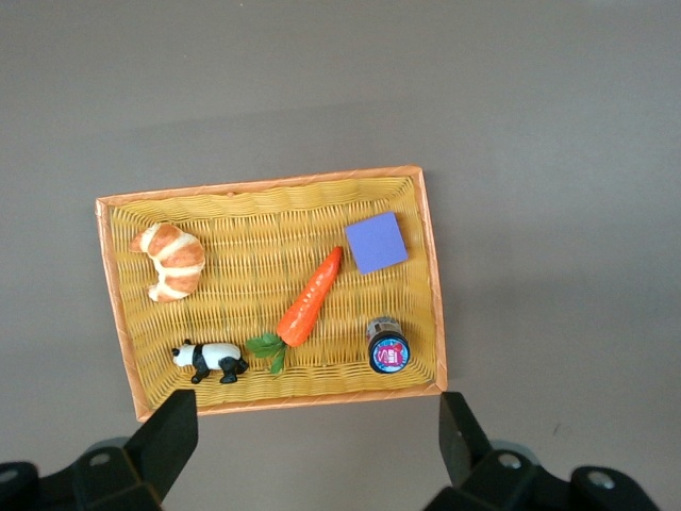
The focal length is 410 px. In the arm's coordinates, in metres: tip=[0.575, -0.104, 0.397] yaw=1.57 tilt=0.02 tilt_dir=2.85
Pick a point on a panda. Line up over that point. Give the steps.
Panda: at (220, 356)
Spot straight below the gripper: (334, 287)
Error right in the picture ~ -0.151 m
Error up in the picture ~ -0.085 m
Picture right, in the arm's axes = (cos(yaw), sin(yaw)) = (cos(1.57), sin(1.57)) = (0.001, 1.000)
Picture up, in the arm's axes = (-sin(yaw), cos(yaw)) = (-1.000, 0.001)
Move = error right * picture right + error up * picture up = -0.151 * (0.001, 1.000) + (-0.085) * (-1.000, 0.001) = (0.085, -0.151) m
Target = tip + move = (0.575, -0.104) + (0.085, -0.151) = (0.660, -0.255) m
Length of the move = sqrt(0.085**2 + (-0.151)**2) = 0.173 m
Lined up before the move (within 0.02 m)? 0.173 >= 0.02, so no
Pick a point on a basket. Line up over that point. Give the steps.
Basket: at (266, 233)
Spot straight below the gripper: (334, 287)
Error right in the picture ~ -0.090 m
Error up in the picture ~ 0.073 m
Picture right, in the arm's axes = (cos(yaw), sin(yaw)) = (cos(1.57), sin(1.57)) = (0.001, 1.000)
Picture up, in the arm's axes = (-sin(yaw), cos(yaw)) = (-1.000, 0.001)
Move = error right * picture right + error up * picture up = -0.090 * (0.001, 1.000) + 0.073 * (-1.000, 0.001) = (-0.073, -0.090) m
Target = tip + move = (0.575, -0.104) + (-0.073, -0.090) = (0.502, -0.194) m
Length of the move = sqrt((-0.073)**2 + (-0.090)**2) = 0.116 m
Lined up before the move (within 0.02 m)? 0.116 >= 0.02, so no
